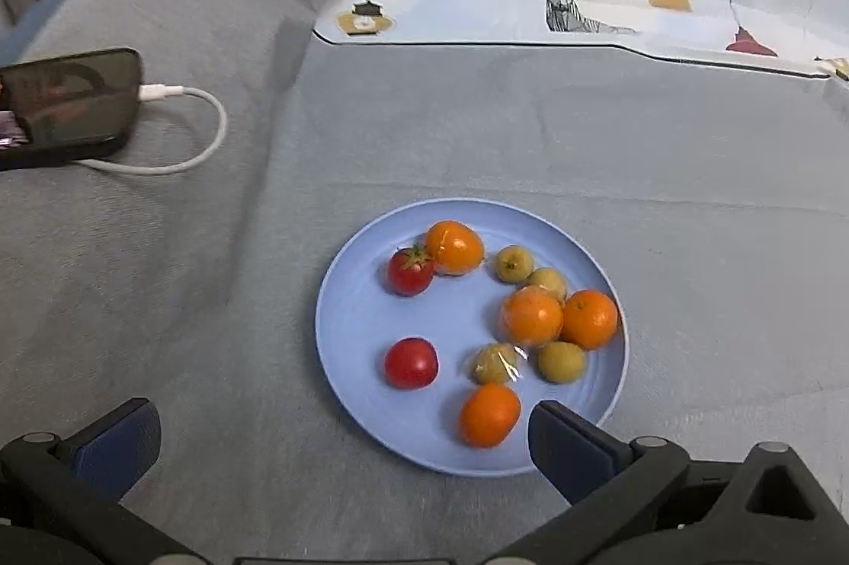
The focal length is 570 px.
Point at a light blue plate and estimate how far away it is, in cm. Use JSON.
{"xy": [362, 317], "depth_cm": 35.1}
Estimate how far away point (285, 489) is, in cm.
29.7
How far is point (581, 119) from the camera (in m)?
0.470
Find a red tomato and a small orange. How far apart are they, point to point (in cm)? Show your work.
Red tomato: at (412, 365), depth ≈ 31.6 cm
Small orange: at (591, 313), depth ≈ 32.1 cm
Offset in the image plane ≈ 11.4 cm
Depth offset = 32.1 - 31.6 = 0.5 cm
Total distance = sqrt(offset in the image plane^2 + depth offset^2) = sqrt(11.4^2 + 0.5^2) = 11.4 cm
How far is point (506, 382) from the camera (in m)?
0.319
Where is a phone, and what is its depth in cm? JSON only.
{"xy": [57, 110], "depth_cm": 24.5}
